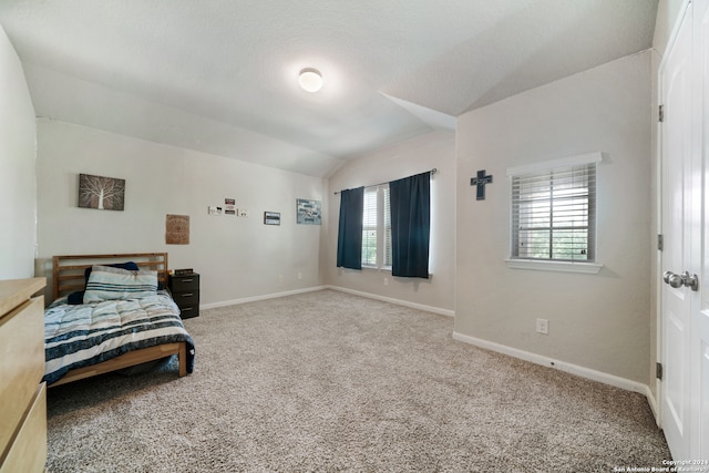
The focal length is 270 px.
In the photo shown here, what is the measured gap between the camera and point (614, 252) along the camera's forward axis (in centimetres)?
199

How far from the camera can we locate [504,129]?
254 cm

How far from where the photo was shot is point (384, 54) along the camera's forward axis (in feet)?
7.38

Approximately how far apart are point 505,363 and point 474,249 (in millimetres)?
1037

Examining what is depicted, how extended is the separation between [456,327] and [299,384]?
172cm

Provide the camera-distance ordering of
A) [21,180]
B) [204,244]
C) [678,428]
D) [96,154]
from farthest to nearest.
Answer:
[204,244] → [96,154] → [21,180] → [678,428]

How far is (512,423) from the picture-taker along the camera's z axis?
1589 mm

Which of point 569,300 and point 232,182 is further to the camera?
point 232,182

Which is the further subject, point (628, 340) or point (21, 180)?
point (21, 180)

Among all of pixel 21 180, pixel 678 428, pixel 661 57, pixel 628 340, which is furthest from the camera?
pixel 21 180

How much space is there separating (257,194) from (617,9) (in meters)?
4.48

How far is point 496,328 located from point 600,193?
1.40 m

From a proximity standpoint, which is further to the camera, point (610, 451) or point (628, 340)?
point (628, 340)

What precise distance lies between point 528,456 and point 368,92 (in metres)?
3.06

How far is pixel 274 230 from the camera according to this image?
4887 millimetres

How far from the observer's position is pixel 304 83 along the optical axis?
246 cm

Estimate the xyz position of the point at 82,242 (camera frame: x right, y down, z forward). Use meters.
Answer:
(-3.18, 0.06, 3.19)

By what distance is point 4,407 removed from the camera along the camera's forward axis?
61cm

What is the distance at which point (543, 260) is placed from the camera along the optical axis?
2.30 meters

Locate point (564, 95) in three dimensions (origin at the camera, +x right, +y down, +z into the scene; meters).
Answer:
(1.70, -1.14, 2.21)

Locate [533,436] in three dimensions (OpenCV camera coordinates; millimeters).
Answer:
(977, 1095, 1489)

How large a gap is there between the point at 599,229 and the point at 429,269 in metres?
2.15

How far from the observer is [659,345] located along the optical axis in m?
1.65
